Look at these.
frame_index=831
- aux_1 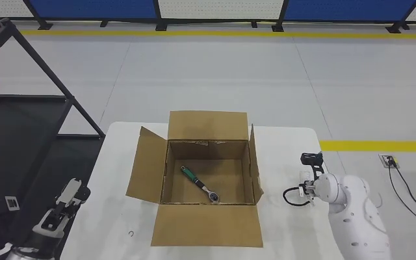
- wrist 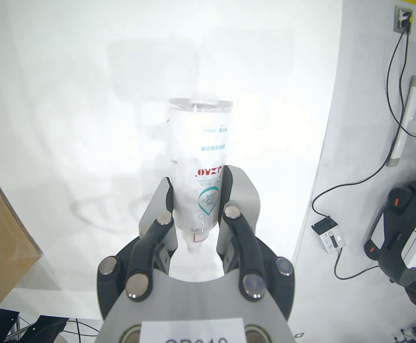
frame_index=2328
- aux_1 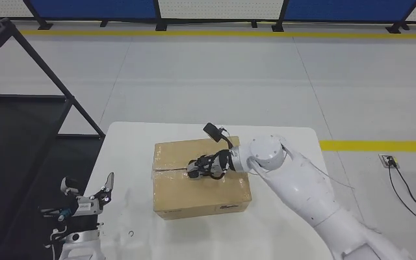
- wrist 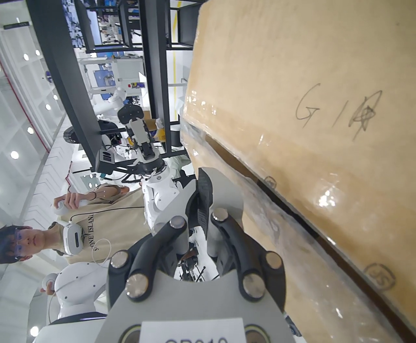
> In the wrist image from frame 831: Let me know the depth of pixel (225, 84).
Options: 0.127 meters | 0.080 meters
0.127 meters
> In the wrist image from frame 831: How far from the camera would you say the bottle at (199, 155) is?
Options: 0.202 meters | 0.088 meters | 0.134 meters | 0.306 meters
0.088 meters
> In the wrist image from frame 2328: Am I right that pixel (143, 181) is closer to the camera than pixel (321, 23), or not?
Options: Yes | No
No
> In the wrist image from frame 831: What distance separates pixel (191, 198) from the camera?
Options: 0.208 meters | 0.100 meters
0.100 meters
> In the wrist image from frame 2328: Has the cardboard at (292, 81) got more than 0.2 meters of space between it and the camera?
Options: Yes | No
No
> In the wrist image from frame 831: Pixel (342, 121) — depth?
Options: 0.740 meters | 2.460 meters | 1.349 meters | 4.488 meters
0.740 meters
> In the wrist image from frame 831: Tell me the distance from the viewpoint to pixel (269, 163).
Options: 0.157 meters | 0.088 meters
0.157 meters
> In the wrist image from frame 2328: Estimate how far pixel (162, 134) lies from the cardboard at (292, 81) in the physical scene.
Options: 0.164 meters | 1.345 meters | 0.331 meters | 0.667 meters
0.667 meters
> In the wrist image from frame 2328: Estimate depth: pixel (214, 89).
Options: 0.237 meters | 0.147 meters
0.147 meters
